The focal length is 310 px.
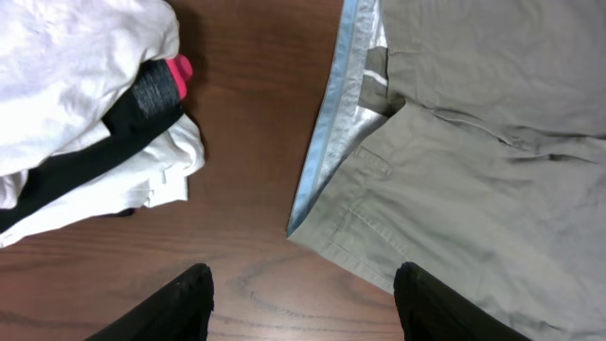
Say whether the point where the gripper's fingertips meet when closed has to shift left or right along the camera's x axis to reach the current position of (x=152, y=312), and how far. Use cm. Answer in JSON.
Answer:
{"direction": "left", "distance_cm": 3.1}

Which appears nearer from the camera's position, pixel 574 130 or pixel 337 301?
pixel 337 301

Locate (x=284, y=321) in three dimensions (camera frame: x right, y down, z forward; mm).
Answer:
(-24, 166, 337)

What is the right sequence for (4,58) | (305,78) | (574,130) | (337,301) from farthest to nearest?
(574,130) > (305,78) > (337,301) > (4,58)

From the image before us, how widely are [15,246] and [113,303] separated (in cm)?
11.3

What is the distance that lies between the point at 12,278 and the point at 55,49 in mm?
243

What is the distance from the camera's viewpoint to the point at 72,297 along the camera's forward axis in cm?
31.2

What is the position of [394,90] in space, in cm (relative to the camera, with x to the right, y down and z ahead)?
(11.2, -10.1, 38.8)

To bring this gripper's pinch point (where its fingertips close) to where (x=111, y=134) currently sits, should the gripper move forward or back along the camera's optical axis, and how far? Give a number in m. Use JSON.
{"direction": "forward", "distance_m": 0.163}

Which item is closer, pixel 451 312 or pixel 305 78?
pixel 451 312

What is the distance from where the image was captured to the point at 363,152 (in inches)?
14.34

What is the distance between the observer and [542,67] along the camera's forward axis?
42.2 cm

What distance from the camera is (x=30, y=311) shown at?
0.31m

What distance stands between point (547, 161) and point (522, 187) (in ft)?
0.18

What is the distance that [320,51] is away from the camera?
383 millimetres

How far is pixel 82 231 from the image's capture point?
0.32 metres

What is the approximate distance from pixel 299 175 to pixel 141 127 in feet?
0.56

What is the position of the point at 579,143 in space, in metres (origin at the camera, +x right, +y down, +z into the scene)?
(0.372, -0.037, 0.413)

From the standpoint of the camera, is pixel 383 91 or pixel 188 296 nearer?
pixel 188 296

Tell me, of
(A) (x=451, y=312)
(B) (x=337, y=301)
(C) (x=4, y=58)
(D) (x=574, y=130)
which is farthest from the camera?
(D) (x=574, y=130)

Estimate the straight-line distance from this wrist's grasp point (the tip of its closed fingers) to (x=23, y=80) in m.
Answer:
0.24

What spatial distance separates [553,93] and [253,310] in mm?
483

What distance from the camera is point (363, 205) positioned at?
1.190 feet

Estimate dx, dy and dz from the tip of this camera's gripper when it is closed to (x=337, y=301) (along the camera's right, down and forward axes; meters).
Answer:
(0.037, 0.115, 0.252)

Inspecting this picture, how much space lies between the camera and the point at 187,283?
7.7cm

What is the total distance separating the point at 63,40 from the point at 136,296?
24.9 centimetres

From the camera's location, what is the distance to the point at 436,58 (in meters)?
0.40
